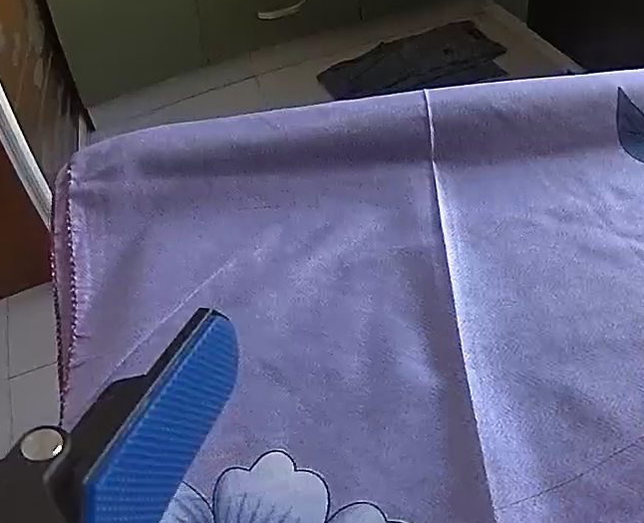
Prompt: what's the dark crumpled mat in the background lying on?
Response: the tiled floor

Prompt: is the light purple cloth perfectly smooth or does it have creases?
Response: it has creases

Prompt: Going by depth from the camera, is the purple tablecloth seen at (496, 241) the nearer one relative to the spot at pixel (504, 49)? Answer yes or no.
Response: yes

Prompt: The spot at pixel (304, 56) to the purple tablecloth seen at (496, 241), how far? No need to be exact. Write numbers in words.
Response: one hundred fifty-six centimetres

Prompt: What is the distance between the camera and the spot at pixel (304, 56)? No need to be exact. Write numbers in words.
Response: one hundred seventy-three centimetres

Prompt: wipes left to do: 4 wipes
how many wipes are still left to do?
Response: there are 4 wipes left to do.

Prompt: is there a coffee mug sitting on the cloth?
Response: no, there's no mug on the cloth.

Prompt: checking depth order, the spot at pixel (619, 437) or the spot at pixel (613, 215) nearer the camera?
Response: the spot at pixel (619, 437)

